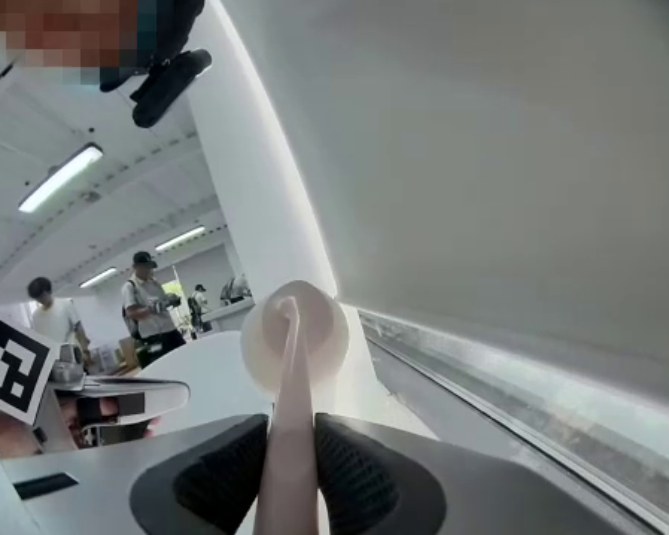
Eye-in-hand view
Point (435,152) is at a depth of 132 mm.
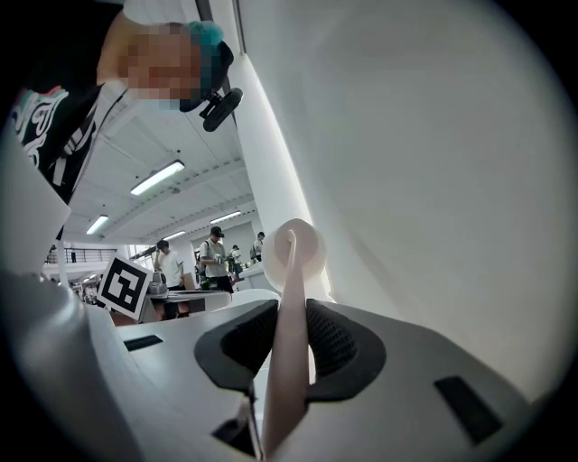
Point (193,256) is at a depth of 4118 mm.
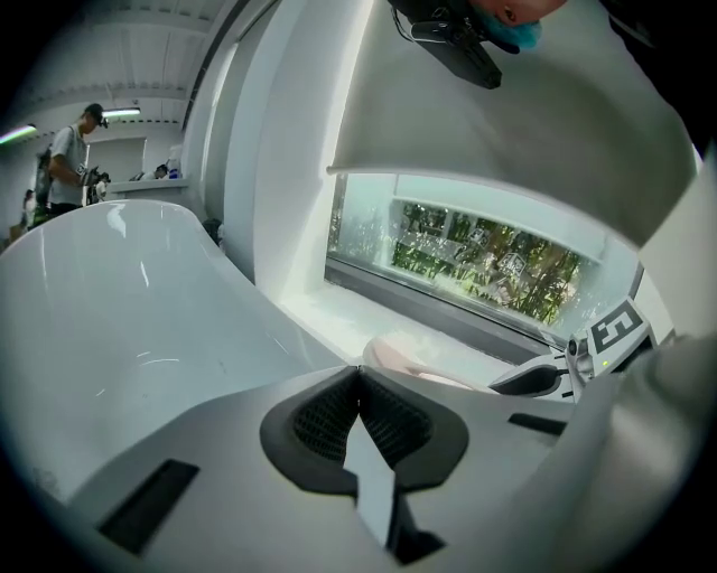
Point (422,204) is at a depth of 603 mm.
